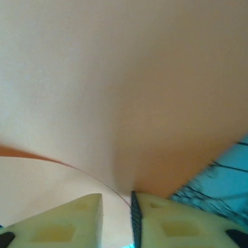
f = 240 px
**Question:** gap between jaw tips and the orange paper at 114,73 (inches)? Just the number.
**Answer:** 2.0

